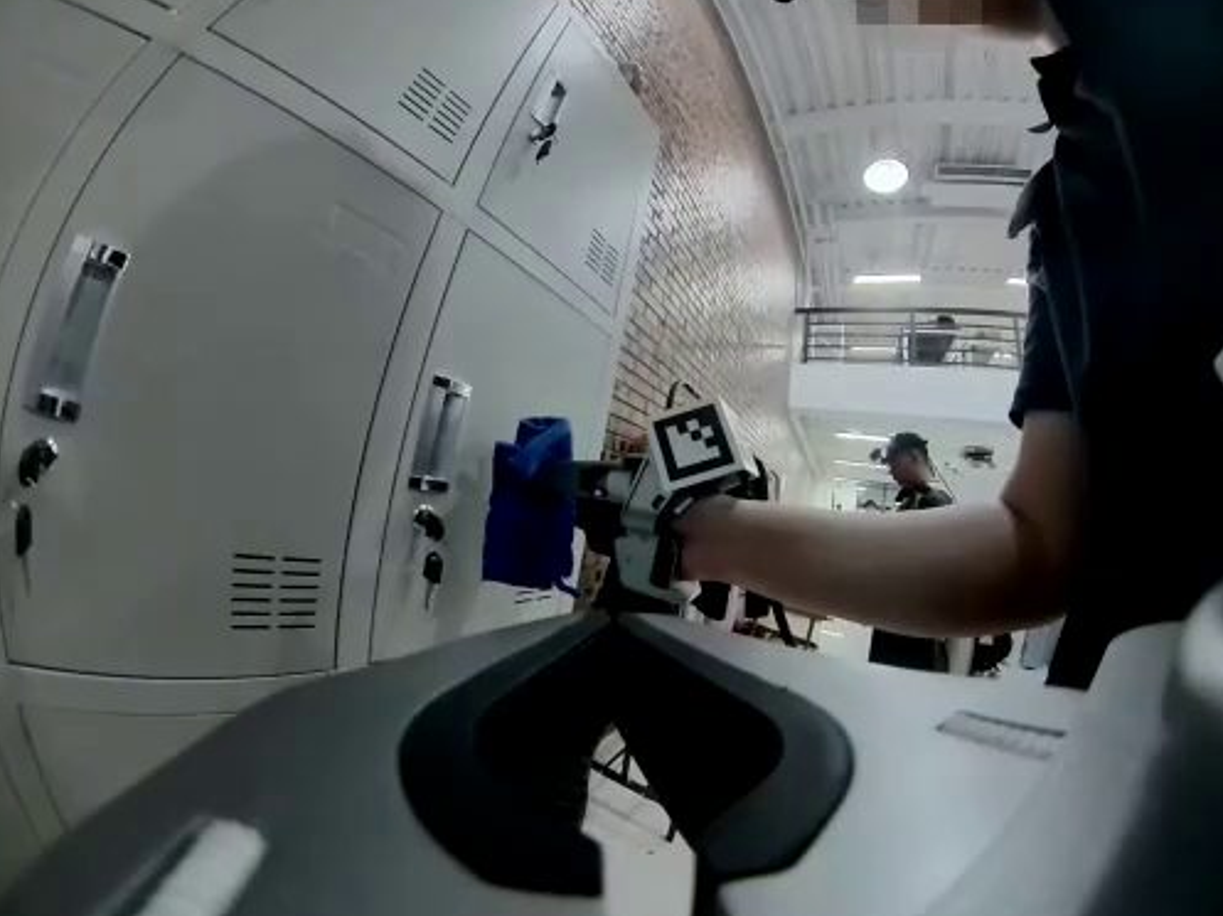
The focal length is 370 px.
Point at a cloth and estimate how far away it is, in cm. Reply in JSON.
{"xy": [527, 506], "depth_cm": 33.4}
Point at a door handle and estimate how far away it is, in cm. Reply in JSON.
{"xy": [439, 432], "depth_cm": 32.2}
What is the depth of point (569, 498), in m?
0.34
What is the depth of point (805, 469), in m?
4.83
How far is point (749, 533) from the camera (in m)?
0.27
